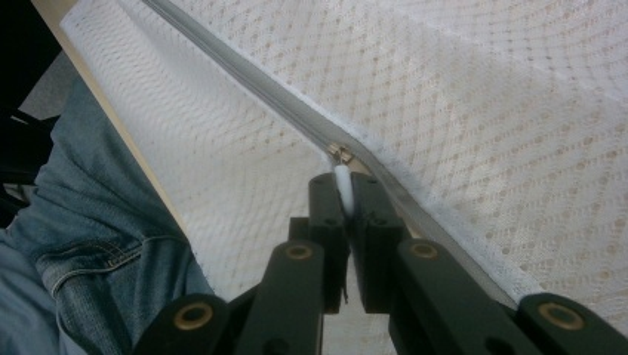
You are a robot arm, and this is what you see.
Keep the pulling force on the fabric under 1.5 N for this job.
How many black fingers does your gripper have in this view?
Your gripper has two black fingers in view.
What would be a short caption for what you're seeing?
Gripper at a zipper on white mesh fabric
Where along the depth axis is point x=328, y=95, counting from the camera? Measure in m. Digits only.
0.164
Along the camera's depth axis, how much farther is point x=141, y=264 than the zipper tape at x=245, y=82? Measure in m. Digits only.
0.086
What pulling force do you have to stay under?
You have to stay under 1.5 N.
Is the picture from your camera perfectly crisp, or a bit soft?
It's a bit soft, with some blur and grain.
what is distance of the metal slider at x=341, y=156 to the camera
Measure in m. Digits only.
0.142
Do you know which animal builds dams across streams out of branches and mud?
The beaver
